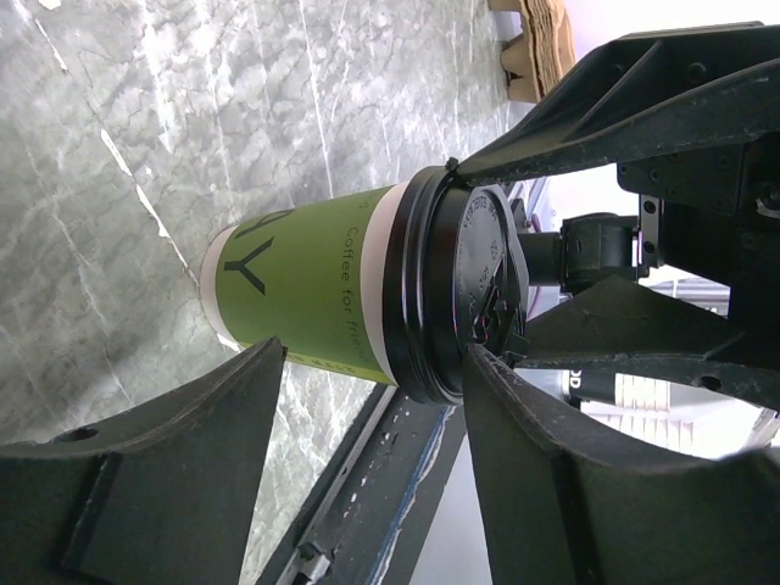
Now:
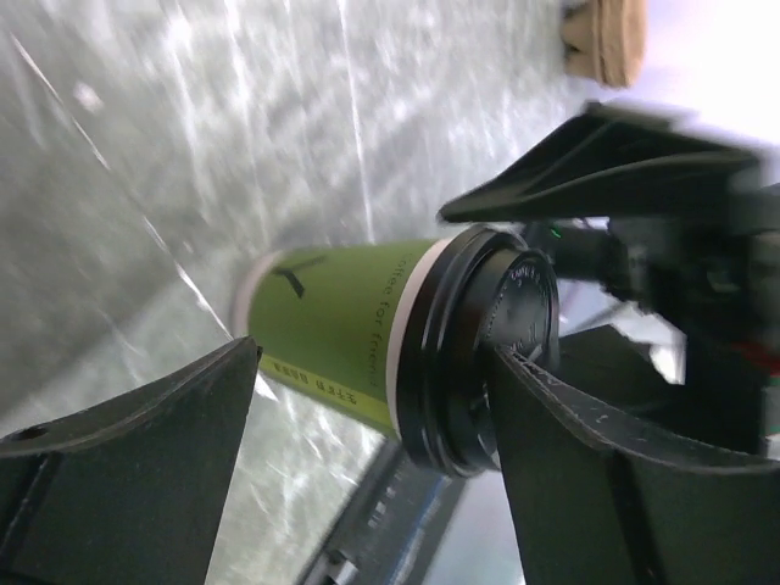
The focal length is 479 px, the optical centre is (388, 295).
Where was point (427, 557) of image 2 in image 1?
[407, 565]
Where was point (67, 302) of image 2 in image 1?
[18, 198]
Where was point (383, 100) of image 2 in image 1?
[340, 80]
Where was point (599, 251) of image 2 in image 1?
[556, 253]
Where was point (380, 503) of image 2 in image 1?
[355, 495]
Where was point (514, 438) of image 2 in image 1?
on the gripper
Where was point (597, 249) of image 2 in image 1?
[554, 251]
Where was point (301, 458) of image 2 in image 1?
hidden
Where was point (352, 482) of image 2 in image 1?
[324, 463]
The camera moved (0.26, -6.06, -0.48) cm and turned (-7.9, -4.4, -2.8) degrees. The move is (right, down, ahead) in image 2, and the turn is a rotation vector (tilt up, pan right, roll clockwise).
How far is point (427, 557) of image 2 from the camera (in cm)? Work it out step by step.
Same point in image 1: (407, 565)
Lens distortion: small
Corrected for the turn = (407, 565) rotated by (7.9, 4.4, 2.8) degrees = (431, 486)
Disparity in y = 486 - 557 = -71 px
Pixels from centre = 486 - 295 = 191 px
Depth = (focal length * move down - pixels from centre * move ahead) / disparity = (479 * (-6.06) - 191 * (-0.48)) / (-71) = (-2902.74 - (-91.68)) / (-71) = -2811.06 / (-71) = 39.6 cm
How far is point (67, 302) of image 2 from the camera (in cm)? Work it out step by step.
Same point in image 1: (18, 198)
Lens distortion: small
Corrected for the turn = (18, 198) rotated by (7.9, 4.4, 2.8) degrees = (67, 117)
Disparity in y = 117 - 302 = -185 px
Pixels from centre = 117 - 295 = -178 px
Depth = (focal length * move down - pixels from centre * move ahead) / disparity = (479 * (-6.06) - (-178) * (-0.48)) / (-185) = (-2902.74 - 85.44) / (-185) = -2988.18 / (-185) = 16.2 cm
